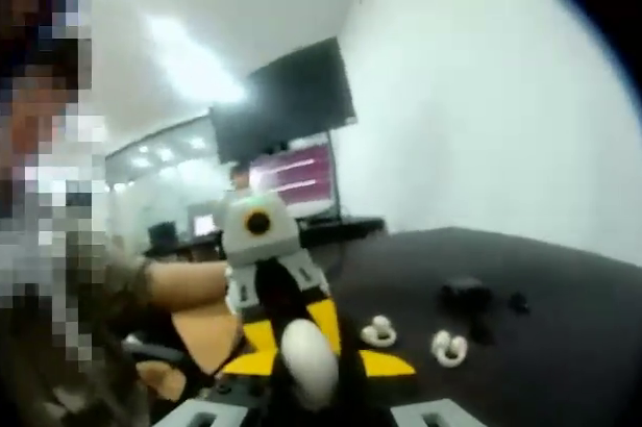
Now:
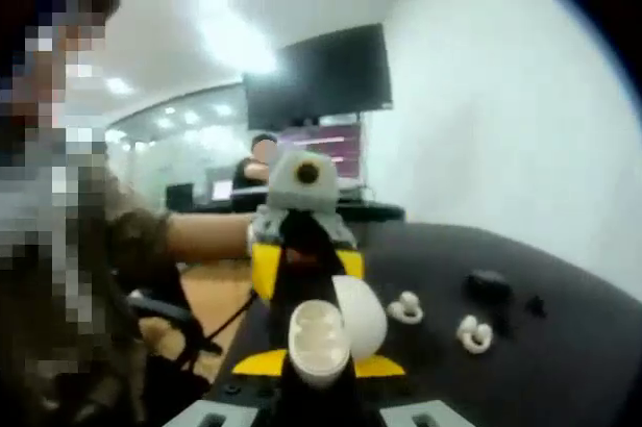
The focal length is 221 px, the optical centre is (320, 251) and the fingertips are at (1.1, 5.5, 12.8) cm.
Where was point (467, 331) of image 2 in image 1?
[441, 346]
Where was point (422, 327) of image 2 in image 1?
[397, 347]
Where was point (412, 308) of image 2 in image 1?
[384, 331]
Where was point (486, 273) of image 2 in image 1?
[460, 281]
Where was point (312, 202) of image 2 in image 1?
[272, 249]
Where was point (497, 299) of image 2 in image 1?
[472, 307]
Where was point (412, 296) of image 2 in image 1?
[383, 319]
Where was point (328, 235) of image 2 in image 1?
[296, 282]
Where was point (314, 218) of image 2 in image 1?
[281, 263]
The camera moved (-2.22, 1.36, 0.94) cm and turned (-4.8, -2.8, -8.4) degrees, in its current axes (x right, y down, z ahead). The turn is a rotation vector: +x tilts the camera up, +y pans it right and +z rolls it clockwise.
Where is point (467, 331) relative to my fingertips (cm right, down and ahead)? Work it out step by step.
In image 1: (441, 346)
Lens distortion: too large to triangulate
Estimated depth ≈ 12.5 cm
Right of the camera ≈ 10.6 cm
Down from the camera ≈ 5.8 cm
From the fingertips = (right, down, depth) - fingertips = (10.6, 5.8, 12.5) - (1.1, 5.5, 12.8) = (9.5, 0.3, -0.3) cm
Between the fingers? no
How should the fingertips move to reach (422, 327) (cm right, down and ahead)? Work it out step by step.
In image 1: (397, 347)
Lens distortion: too large to triangulate
Estimated depth ≈ 15.4 cm
Right of the camera ≈ 8.1 cm
Down from the camera ≈ 6.1 cm
From the fingertips = (right, down, depth) - fingertips = (8.1, 6.1, 15.4) - (1.1, 5.5, 12.8) = (7.0, 0.6, 2.6) cm
Between the fingers? no
